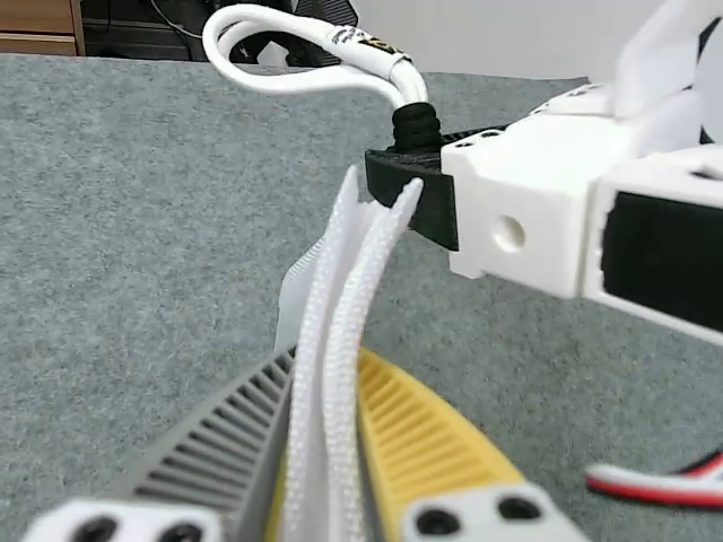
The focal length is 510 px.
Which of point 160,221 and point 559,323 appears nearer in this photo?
point 160,221

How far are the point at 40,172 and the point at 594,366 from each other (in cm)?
54.6

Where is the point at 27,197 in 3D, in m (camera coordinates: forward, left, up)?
(0.410, 0.258, 0.056)

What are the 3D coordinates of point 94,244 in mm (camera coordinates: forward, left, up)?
(409, 204, 18)

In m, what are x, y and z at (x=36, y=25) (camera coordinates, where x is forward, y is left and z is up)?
(0.934, 0.574, 0.440)

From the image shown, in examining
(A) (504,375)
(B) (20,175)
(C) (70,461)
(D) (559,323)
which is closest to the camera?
(C) (70,461)

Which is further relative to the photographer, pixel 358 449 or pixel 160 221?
pixel 160 221

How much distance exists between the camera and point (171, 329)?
39.2 cm

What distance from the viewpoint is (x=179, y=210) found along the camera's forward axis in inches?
17.97

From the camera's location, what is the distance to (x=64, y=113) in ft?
1.54

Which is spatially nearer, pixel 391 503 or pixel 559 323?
pixel 391 503

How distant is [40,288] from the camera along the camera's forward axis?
1.226ft

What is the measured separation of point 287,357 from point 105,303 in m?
0.32

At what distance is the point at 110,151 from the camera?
0.47 meters

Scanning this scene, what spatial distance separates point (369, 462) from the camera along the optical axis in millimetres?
94

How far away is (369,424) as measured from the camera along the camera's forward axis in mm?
102

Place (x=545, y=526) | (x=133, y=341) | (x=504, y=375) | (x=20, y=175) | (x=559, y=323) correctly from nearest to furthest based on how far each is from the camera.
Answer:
(x=545, y=526) < (x=133, y=341) < (x=20, y=175) < (x=504, y=375) < (x=559, y=323)

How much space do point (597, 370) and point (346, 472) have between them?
49.6 cm

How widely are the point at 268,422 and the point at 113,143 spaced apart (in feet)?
1.46

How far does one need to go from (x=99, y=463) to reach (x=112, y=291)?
0.418ft

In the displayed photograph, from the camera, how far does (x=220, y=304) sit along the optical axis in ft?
1.37

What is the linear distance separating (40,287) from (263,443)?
13.81 inches

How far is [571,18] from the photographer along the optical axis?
791 mm
